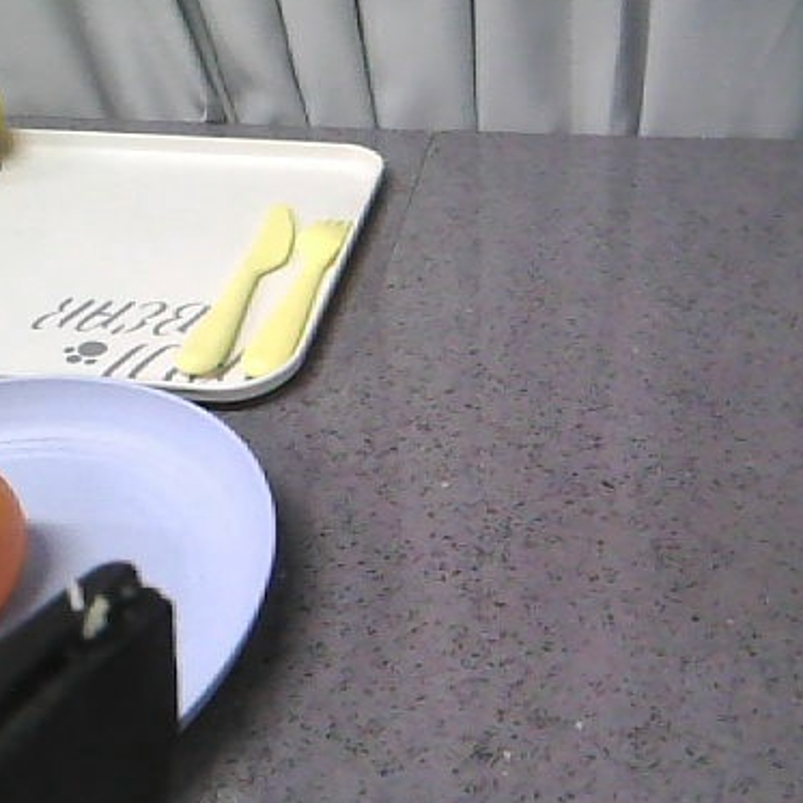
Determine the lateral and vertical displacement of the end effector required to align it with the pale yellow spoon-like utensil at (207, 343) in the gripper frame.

Left 14.0 cm; down 11.1 cm.

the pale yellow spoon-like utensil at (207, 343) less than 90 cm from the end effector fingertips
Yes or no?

Yes.

